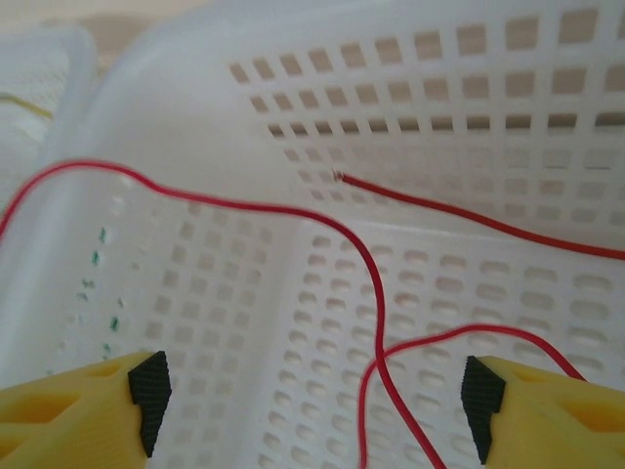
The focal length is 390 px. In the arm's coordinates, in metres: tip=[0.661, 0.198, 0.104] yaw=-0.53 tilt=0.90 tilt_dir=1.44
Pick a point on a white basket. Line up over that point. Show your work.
White basket: at (230, 103)
Going straight down, the gripper lands at: (394, 371)
Error right in the image ≈ -0.036 m
Error up in the image ≈ 0.094 m
Image right, in the arm's axes = (cos(yaw), sin(yaw)) = (cos(-0.53), sin(-0.53)) = (0.863, -0.506)
Image up, in the arm's axes = (-sin(yaw), cos(yaw)) = (0.506, 0.863)
Move = error right × image right + error up × image up = -0.036 × (0.863, -0.506) + 0.094 × (0.506, 0.863) = (0.016, 0.099) m
New position = tip + move = (0.661, 0.198) + (0.016, 0.099) = (0.677, 0.297) m
Distance to move = √(0.016² + 0.099²) = 0.100 m
Lined up already (within 0.02 m)? 0.100 ≥ 0.02, so no
